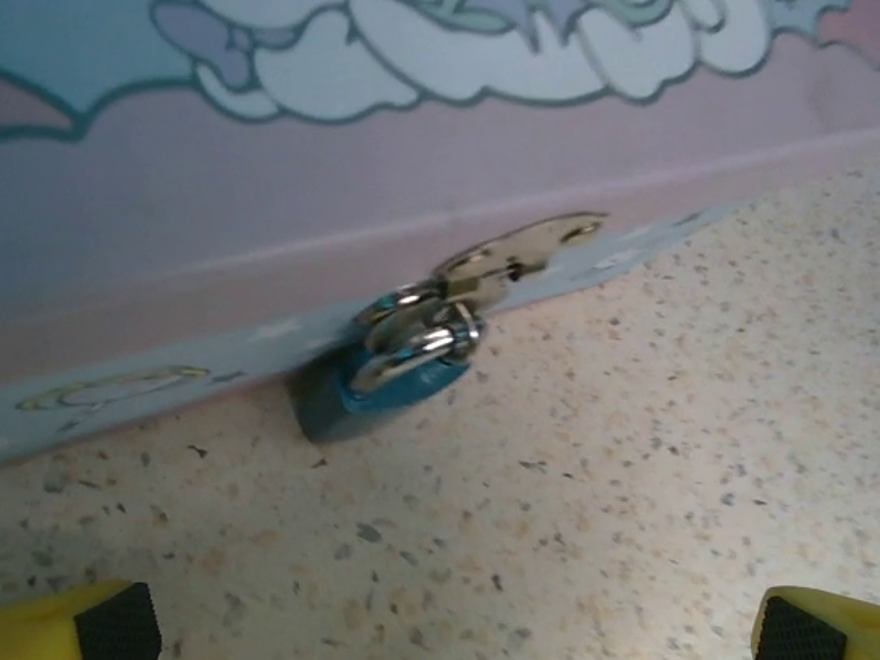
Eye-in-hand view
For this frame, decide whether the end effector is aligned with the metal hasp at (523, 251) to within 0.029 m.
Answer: No
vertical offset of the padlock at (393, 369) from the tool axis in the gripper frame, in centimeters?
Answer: Up: 3.5 cm
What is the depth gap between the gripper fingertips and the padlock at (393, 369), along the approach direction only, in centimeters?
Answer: 1.3 cm
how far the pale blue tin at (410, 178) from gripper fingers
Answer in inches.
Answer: 2.6 in
